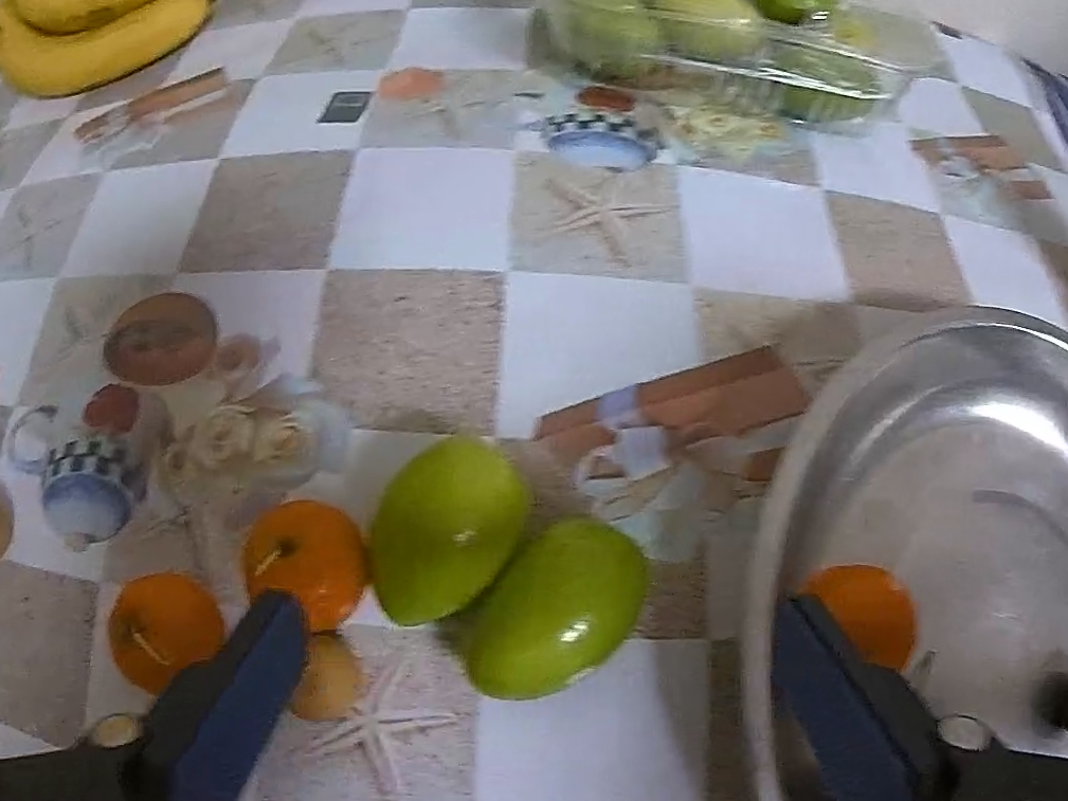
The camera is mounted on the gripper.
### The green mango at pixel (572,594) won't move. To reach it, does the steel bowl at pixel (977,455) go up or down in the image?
down

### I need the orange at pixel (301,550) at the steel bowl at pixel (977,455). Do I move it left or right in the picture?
right

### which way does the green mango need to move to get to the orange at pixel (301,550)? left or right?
left

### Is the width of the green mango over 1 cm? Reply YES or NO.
YES

